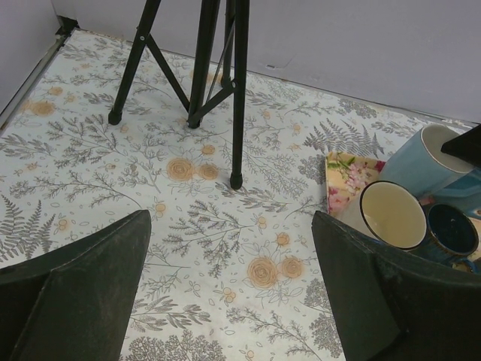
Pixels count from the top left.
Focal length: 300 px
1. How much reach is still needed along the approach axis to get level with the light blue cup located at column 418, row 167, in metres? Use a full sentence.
Along the gripper's pointing direction, the light blue cup located at column 418, row 167 lies ahead of the fingertips by 0.19 metres.
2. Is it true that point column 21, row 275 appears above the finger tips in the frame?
No.
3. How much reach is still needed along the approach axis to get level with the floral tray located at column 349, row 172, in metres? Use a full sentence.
Along the gripper's pointing direction, the floral tray located at column 349, row 172 lies ahead of the fingertips by 0.24 metres.
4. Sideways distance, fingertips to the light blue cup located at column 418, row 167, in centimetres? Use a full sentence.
The left-right offset of the light blue cup located at column 418, row 167 with respect to the end effector is 25 centimetres to the right.
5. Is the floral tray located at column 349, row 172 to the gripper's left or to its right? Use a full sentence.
Relative to the gripper, the floral tray located at column 349, row 172 is on the right.
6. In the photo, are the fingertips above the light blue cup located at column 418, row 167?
No.
